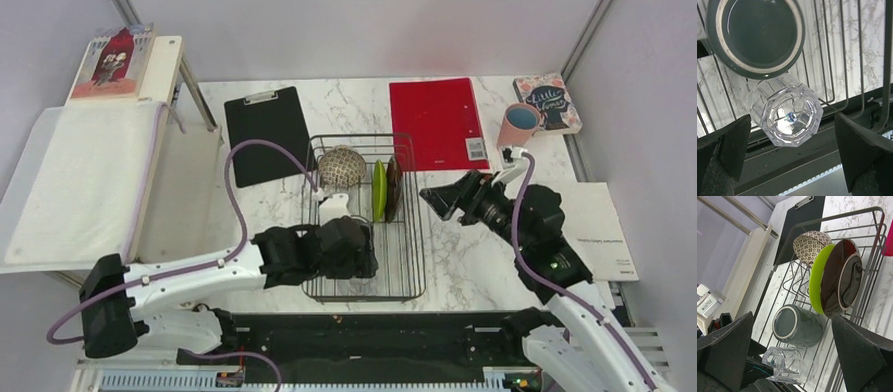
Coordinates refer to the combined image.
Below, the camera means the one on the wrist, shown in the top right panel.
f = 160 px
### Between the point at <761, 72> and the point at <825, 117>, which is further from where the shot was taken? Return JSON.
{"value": "point at <825, 117>"}

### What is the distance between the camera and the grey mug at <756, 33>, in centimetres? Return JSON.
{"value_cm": 13}

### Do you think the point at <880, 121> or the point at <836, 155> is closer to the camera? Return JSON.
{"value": "point at <880, 121>"}

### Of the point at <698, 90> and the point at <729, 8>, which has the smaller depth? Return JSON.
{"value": "point at <729, 8>"}

